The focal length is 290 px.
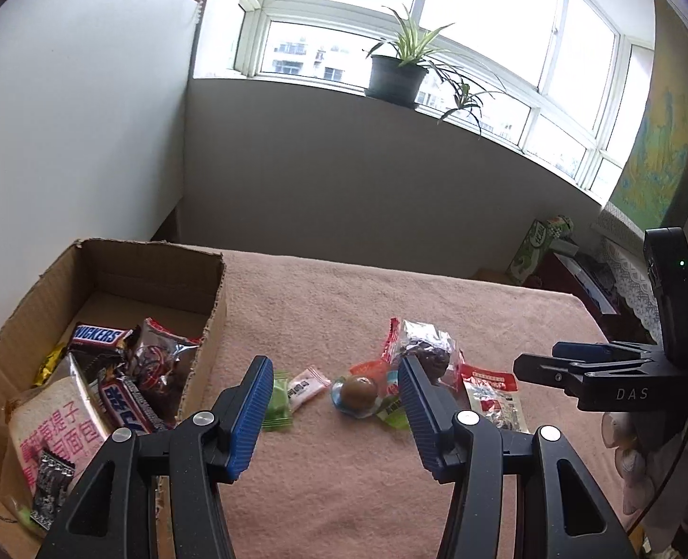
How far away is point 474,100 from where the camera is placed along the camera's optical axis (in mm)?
454

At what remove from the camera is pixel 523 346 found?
11.67 inches

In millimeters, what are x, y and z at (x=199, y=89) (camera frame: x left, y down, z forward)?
(316, -424, 486)

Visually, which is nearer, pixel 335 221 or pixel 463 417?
pixel 463 417

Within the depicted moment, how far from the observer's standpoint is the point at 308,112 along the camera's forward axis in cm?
56.8

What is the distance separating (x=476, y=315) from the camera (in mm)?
320

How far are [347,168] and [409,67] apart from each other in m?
0.296

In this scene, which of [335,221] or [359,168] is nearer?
[359,168]

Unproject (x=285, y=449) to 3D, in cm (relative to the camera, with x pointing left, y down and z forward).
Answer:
(3.7, 10.9, 16.1)

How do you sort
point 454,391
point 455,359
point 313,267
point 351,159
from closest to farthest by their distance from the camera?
point 454,391 → point 455,359 → point 313,267 → point 351,159

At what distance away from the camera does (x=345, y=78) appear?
3.657ft

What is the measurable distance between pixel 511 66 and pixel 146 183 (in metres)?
1.763

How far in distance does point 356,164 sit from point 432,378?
0.562 metres

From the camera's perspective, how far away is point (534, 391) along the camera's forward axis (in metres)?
0.243

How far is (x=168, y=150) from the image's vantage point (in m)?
0.484

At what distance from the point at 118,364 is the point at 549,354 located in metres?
0.432

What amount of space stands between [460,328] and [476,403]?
10.3cm

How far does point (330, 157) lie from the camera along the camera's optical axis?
0.643 metres

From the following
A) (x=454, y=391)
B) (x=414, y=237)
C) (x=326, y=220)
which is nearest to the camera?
(x=454, y=391)

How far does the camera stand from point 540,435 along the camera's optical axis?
0.061 m

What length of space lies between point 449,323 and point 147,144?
1.804 ft

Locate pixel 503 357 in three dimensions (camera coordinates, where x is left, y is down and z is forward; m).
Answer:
(-0.174, 0.083, 0.275)
